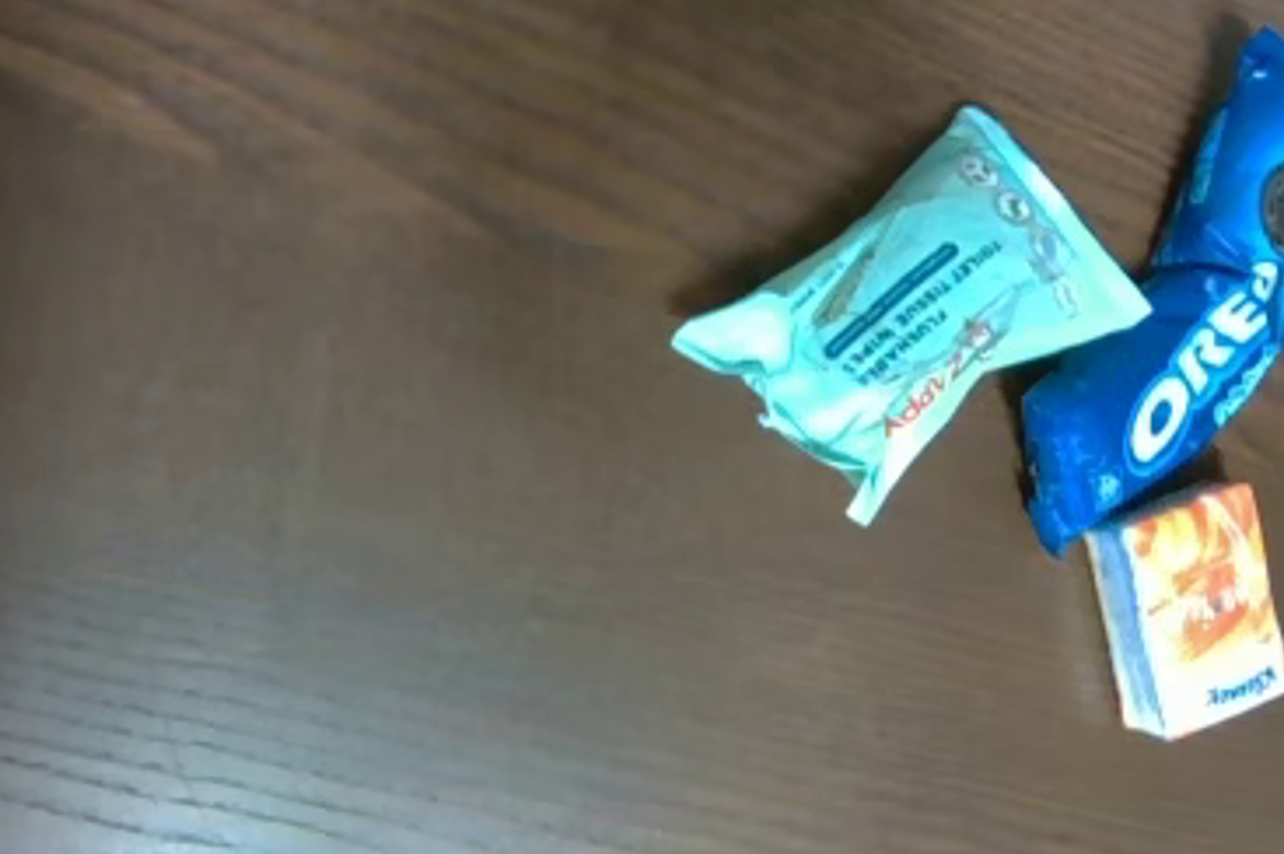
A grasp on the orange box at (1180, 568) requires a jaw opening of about five centimetres.
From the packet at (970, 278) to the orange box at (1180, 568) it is twelve centimetres.
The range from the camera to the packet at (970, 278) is thirty-two centimetres.
